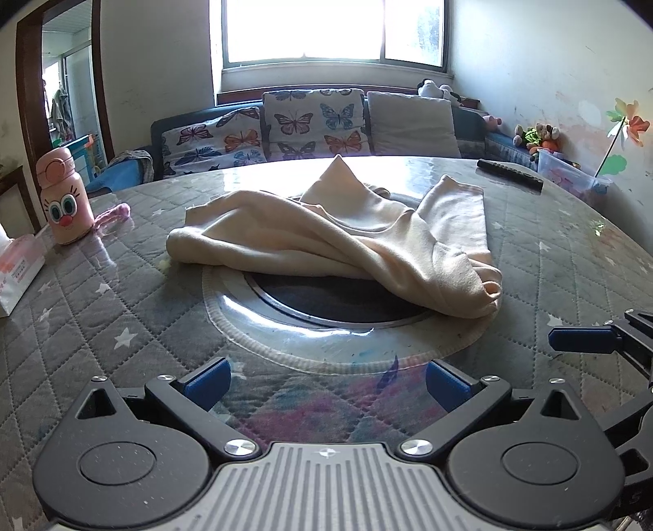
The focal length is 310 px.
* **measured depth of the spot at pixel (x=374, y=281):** 0.273 m
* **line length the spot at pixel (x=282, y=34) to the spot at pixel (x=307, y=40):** 0.228 m
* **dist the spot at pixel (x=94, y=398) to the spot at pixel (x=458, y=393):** 0.128 m
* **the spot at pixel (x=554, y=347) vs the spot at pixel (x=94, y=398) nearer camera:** the spot at pixel (x=94, y=398)
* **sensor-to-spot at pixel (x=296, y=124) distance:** 1.571 m
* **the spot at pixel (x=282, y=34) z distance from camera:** 1.912 m
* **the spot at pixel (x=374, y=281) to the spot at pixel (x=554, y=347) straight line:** 0.165 m
